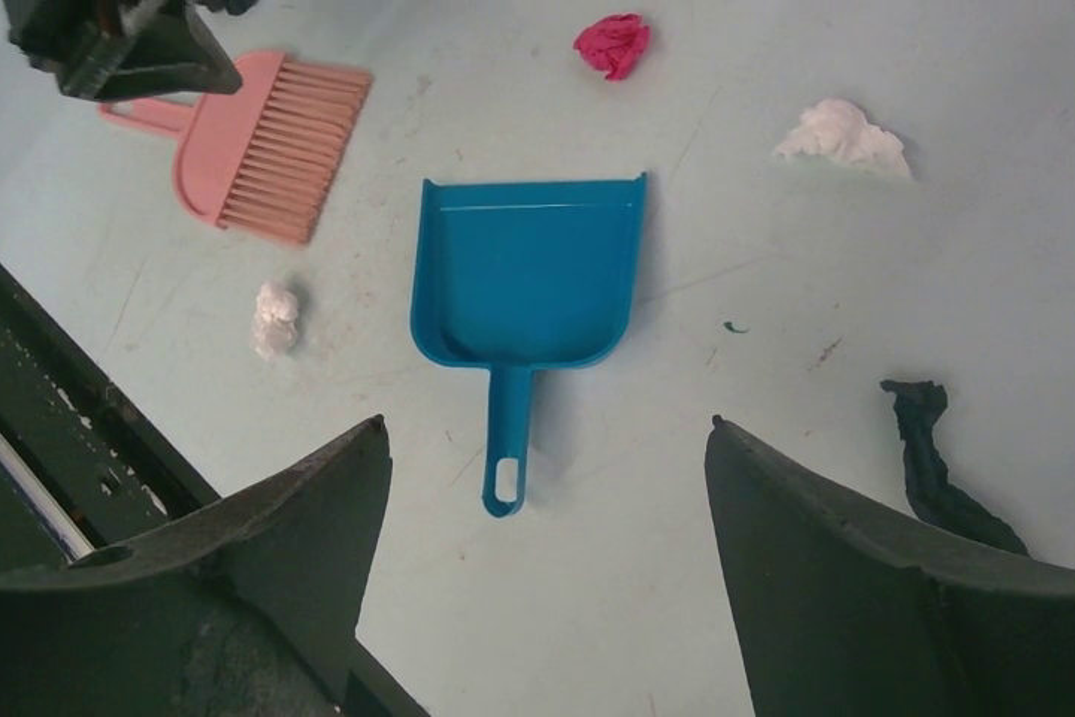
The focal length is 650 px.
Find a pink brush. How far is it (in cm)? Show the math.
Pixel: (265, 135)
Edges: (206, 221), (244, 55)
Apparent size = √((244 - 206)² + (221 - 55)²) = 170 px
True size ≈ 11.4 cm
Distance from the camera = focal length × true size / apparent size = 650 × 11.4 / 170 = 43.6 cm
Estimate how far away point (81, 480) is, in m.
0.39
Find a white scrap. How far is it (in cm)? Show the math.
Pixel: (835, 135)
Edges: (842, 164), (853, 105)
Apparent size = √((853 - 842)² + (164 - 105)²) = 60 px
True size ≈ 3.0 cm
Distance from the camera = focal length × true size / apparent size = 650 × 3.0 / 60 = 32.5 cm
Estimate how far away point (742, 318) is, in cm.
32.9
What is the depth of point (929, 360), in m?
0.31
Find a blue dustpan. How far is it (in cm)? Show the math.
Pixel: (527, 250)
Edges: (502, 516), (534, 185)
Apparent size = √((534 - 502)² + (516 - 185)²) = 333 px
True size ≈ 18.2 cm
Distance from the camera = focal length × true size / apparent size = 650 × 18.2 / 333 = 35.5 cm
